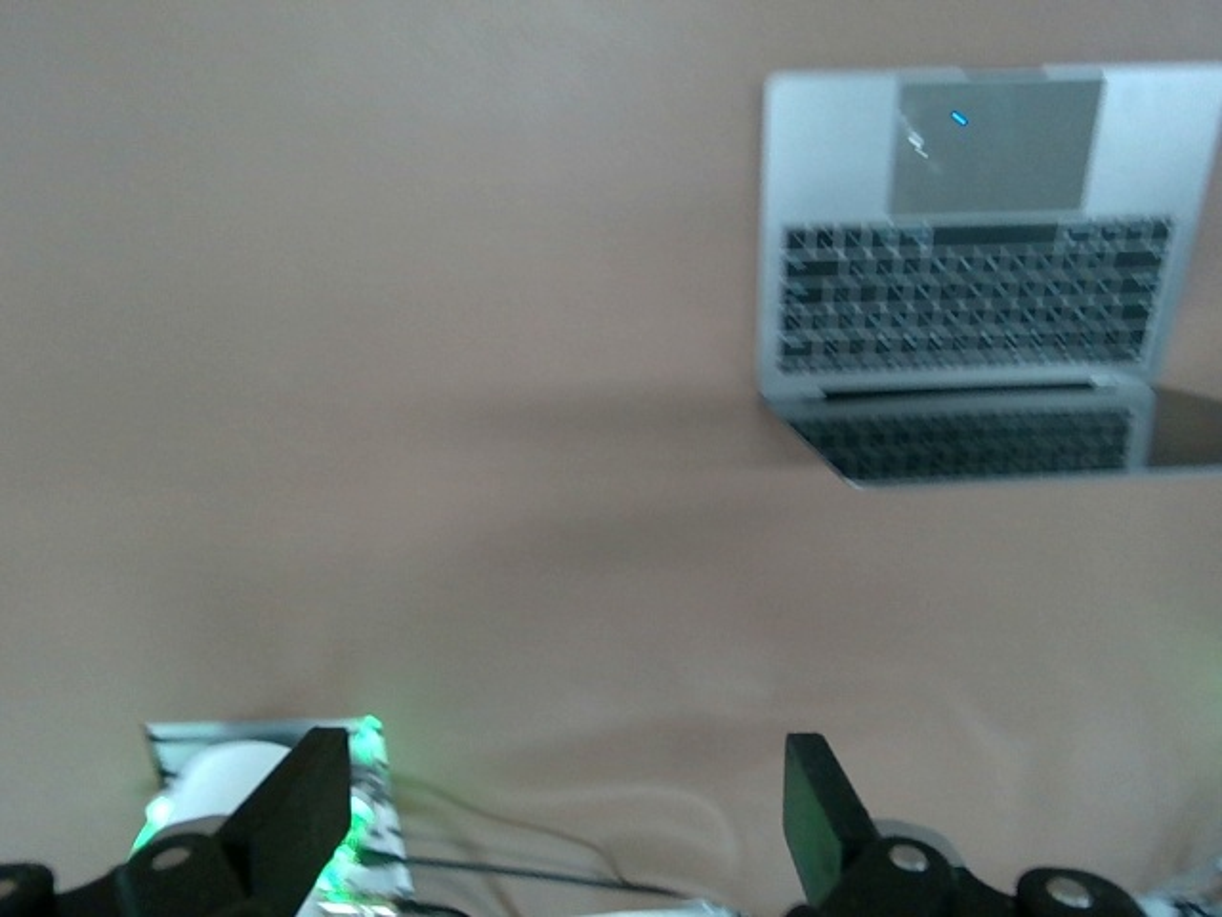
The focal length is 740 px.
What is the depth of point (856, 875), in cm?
10.2
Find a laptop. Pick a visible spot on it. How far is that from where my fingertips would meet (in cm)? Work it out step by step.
Where the fingertips would meet: pixel (570, 746), depth ≈ 16.4 cm
Laptop: pixel (963, 289), depth ≈ 51.5 cm
Forward = object depth - fingertip depth = 51.5 - 16.4 = 35.1 cm
Right of the fingertips ≈ 25.3 cm
Down from the fingertips ≈ -18.6 cm
Distance = √(forward² + right² + down²) = √(35.1² + 25.3² + (-18.6)²) = 47.1 cm
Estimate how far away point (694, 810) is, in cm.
67.9
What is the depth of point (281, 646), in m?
0.598
